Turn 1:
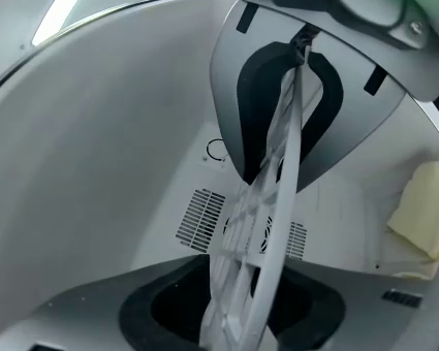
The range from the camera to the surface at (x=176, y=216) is 21.4 cm.
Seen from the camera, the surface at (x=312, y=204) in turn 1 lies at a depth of 25.3 cm.
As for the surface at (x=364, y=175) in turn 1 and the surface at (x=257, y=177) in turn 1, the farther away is the surface at (x=364, y=175) in turn 1.
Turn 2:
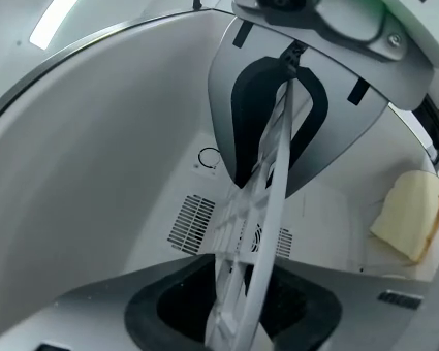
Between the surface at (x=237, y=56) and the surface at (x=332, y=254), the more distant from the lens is the surface at (x=332, y=254).
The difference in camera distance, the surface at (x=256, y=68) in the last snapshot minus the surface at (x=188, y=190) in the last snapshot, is -17.2 cm.
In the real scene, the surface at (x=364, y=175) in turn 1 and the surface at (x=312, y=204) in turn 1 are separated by 13.6 cm, point to point.
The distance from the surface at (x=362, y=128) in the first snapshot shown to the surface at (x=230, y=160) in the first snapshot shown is 21.3 cm.
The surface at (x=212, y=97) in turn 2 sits 9.9 cm from the camera.
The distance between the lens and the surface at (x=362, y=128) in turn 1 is 5.8 cm.
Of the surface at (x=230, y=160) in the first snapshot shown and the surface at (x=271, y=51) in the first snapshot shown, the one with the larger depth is the surface at (x=230, y=160) in the first snapshot shown.
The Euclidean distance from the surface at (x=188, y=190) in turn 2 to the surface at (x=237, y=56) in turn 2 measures 20.4 cm.
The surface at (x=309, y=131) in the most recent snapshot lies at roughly 7.9 cm from the camera.
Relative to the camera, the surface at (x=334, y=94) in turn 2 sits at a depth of 6.3 cm.
